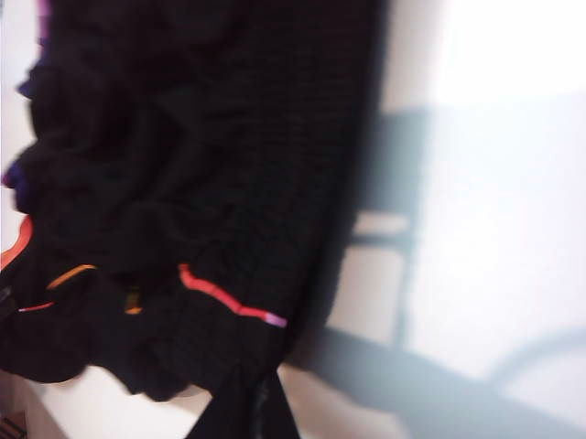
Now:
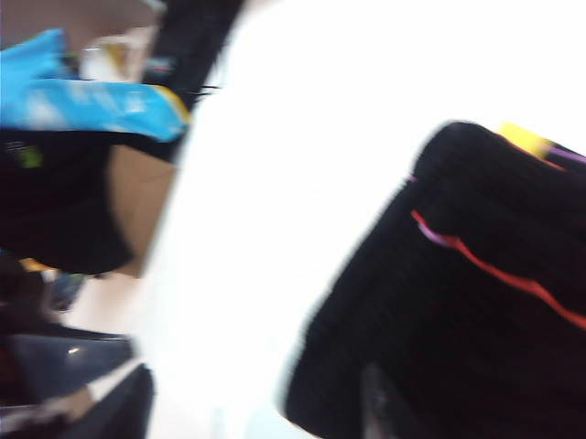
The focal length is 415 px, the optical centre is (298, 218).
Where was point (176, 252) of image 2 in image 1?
out of view
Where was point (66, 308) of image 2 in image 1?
out of view
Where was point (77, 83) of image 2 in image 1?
out of view
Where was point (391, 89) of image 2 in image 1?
out of view
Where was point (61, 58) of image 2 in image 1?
out of view
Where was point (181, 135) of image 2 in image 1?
out of view
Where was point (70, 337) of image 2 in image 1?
out of view
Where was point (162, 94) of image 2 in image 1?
out of view
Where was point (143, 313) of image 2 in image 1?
out of view
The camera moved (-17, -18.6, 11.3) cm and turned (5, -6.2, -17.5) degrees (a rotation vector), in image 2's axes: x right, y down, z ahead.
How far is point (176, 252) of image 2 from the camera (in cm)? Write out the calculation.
Same point in image 1: out of view, so can't triangulate
Depth by eye ~ 53.6 cm
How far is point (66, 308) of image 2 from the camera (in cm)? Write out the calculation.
Same point in image 1: out of view, so can't triangulate
Depth by eye ~ 85.0 cm
